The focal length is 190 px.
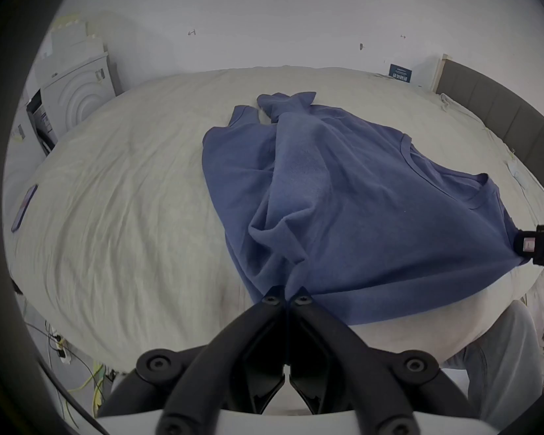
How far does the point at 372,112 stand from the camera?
0.344 meters

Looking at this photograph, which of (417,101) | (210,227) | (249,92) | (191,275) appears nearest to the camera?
(191,275)

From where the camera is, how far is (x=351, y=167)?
0.202 meters

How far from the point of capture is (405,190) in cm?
19.4

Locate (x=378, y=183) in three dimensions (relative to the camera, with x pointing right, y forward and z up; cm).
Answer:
(13.0, 20.0, 4.1)

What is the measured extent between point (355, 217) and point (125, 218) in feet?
0.854

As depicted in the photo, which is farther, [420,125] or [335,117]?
[420,125]

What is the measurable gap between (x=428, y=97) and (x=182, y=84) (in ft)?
3.707

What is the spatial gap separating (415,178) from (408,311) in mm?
179

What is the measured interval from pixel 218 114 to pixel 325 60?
3.000 ft

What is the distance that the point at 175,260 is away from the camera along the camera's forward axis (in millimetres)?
158

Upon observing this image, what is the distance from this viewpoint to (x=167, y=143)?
0.269 m

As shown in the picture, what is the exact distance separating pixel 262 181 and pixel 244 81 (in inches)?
20.32

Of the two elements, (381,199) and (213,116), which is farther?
(213,116)

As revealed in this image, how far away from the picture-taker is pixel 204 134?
27.6cm

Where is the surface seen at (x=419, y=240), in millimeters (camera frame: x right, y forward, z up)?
(161, 162, -28)

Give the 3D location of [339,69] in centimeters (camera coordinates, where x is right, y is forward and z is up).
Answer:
(34.9, 74.3, 79.4)

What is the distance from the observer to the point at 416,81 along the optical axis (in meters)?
0.750

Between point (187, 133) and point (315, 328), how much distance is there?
33.0 centimetres

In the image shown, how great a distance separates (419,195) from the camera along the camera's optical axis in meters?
0.188

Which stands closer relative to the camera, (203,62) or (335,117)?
(335,117)

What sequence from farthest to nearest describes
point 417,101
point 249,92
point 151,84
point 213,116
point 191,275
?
point 151,84
point 417,101
point 249,92
point 213,116
point 191,275

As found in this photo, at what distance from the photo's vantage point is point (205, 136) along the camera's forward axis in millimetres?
246
